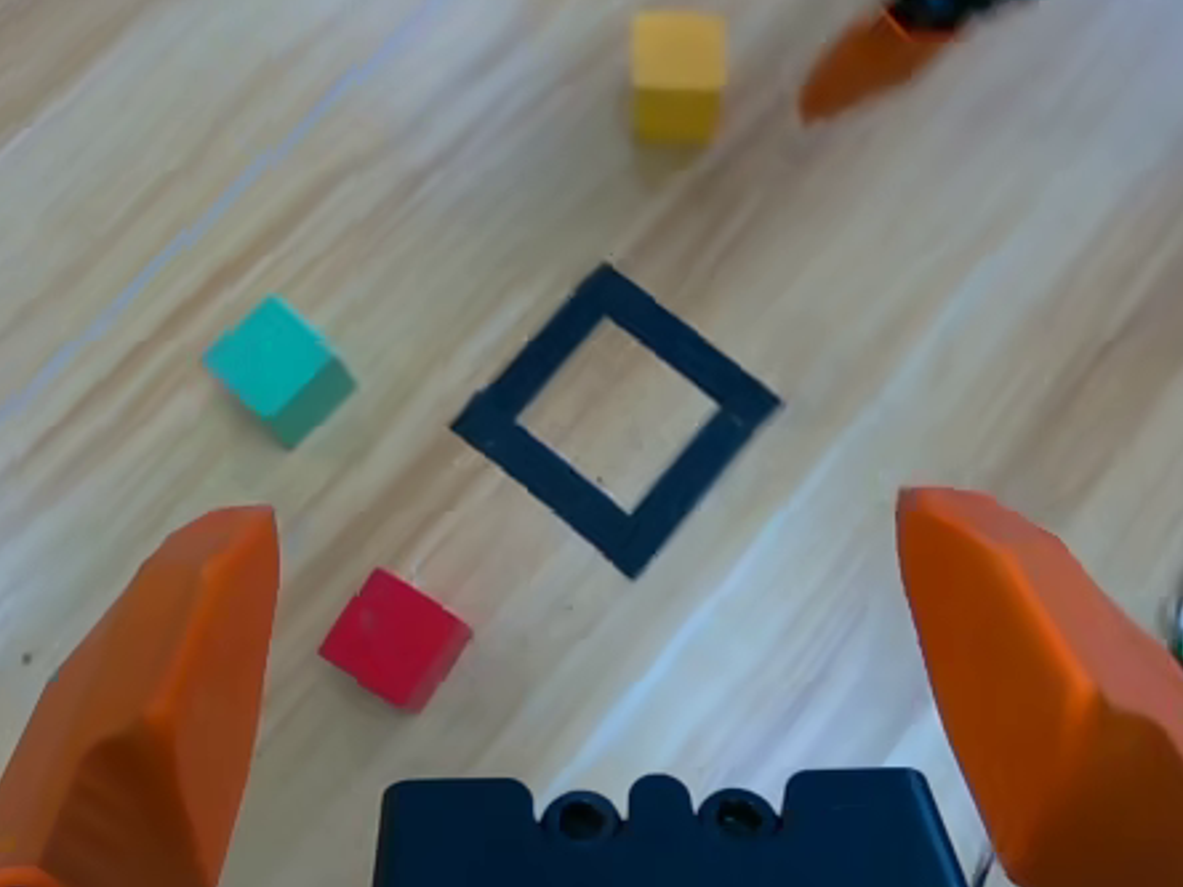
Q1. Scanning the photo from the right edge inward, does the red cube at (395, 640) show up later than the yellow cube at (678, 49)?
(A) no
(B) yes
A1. B

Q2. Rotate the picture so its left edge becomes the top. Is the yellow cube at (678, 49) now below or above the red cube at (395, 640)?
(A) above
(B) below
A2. B

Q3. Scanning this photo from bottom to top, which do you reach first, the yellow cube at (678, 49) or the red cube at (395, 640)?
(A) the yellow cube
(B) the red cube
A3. B

